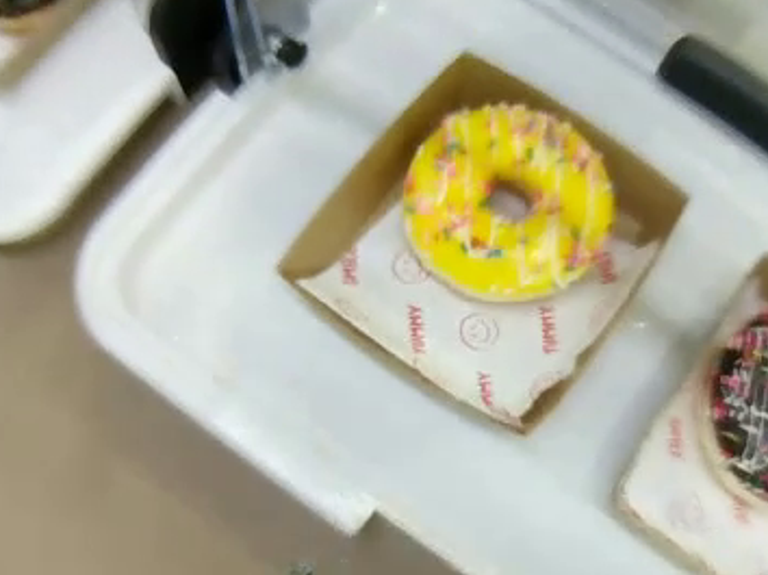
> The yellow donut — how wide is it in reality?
About 3.6 in.
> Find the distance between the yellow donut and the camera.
About 13.0 in.
